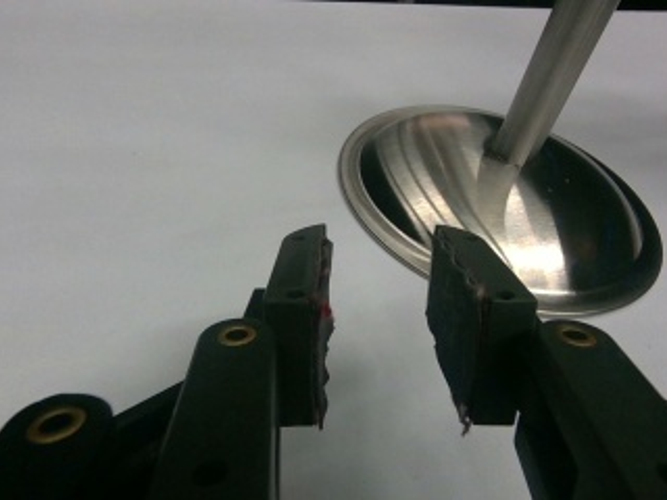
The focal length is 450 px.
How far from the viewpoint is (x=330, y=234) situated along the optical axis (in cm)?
17.5

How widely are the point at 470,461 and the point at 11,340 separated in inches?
5.15

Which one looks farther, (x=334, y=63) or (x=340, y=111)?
(x=334, y=63)

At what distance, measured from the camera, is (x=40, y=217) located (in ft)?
0.530

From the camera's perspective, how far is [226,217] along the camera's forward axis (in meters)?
0.174

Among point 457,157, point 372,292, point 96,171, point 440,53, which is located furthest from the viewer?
point 440,53

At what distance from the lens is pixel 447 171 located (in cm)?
20.6

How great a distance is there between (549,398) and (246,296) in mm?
104

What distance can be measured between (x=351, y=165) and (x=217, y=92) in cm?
9.3

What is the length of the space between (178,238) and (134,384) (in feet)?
0.187

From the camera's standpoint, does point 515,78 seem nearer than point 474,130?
No

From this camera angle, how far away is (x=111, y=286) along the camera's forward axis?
0.144 meters

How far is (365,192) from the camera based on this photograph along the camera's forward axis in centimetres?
18.9

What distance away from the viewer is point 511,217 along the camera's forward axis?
188mm

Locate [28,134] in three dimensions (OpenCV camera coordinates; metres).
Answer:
(-0.131, -0.050, 0.195)

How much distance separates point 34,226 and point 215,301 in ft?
0.236

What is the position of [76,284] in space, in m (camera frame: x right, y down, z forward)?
(-0.081, 0.011, 0.143)

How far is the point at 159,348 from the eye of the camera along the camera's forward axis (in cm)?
13.1

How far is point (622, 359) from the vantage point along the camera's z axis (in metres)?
0.065

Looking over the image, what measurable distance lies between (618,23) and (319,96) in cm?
37.9

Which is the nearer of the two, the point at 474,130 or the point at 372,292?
the point at 372,292

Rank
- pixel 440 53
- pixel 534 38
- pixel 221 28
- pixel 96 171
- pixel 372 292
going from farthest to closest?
pixel 534 38 → pixel 440 53 → pixel 221 28 → pixel 96 171 → pixel 372 292

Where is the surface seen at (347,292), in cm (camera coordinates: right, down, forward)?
(0.5, 1.5, 15.5)
